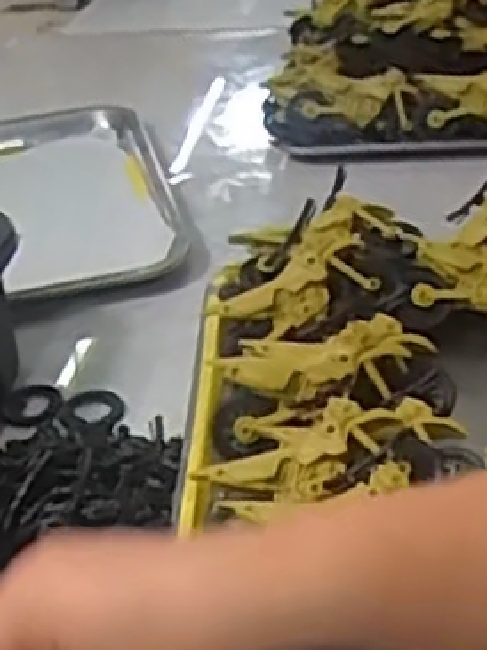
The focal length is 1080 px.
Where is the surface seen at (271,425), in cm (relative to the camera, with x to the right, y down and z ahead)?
(1.5, 5.4, 58.3)

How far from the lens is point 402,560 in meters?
0.34

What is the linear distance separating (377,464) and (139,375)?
0.843 ft

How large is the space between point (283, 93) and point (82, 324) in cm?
33.8

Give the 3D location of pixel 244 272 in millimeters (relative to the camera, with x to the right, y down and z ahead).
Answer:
(1, -33, 706)

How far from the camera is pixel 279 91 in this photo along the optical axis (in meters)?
0.98

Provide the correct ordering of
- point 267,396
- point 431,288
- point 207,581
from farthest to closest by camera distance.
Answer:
1. point 431,288
2. point 267,396
3. point 207,581

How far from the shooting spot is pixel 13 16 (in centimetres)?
149.6

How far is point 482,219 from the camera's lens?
0.70 metres

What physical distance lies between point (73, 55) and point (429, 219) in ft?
2.01

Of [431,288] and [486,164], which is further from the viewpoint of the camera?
[486,164]

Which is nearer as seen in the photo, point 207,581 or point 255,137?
point 207,581

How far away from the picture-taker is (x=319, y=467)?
0.53 metres

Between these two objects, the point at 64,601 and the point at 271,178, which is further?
the point at 271,178

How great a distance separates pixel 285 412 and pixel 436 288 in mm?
147

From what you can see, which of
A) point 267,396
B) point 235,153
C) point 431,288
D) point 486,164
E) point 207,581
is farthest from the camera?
point 235,153

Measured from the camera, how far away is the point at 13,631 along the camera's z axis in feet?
1.13

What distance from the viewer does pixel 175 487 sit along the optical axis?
56.2 cm

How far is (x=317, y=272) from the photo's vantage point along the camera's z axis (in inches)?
26.24

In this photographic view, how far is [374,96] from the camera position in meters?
0.94

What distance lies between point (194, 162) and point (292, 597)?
0.68m

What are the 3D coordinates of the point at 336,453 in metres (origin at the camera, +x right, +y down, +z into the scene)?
(0.046, 0.064, 0.530)

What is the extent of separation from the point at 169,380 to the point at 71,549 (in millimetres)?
376
